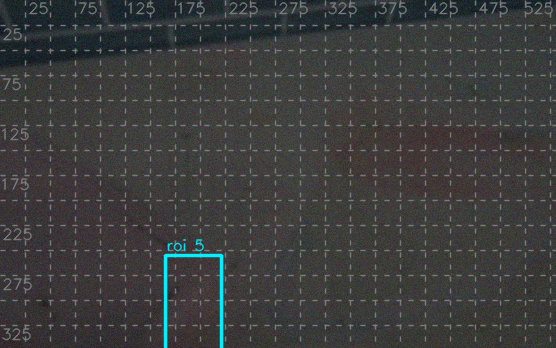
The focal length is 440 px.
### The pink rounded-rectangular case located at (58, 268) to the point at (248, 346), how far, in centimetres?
Looks like 11.2cm.

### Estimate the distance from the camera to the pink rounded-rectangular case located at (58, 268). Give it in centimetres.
Estimated at 23.1cm.

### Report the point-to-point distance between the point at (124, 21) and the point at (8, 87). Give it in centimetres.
~12.8cm

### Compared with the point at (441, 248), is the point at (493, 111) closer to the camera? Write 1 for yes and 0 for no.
0

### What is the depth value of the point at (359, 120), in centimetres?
The camera is 37.3cm from the point at (359, 120).

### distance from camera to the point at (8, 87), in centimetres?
38.3cm.

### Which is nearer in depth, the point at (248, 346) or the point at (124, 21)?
The point at (248, 346) is nearer the lens.

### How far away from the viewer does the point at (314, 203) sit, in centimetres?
30.9cm.

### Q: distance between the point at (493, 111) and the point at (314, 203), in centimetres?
18.7cm

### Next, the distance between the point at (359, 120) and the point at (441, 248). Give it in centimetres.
Just about 12.5cm.

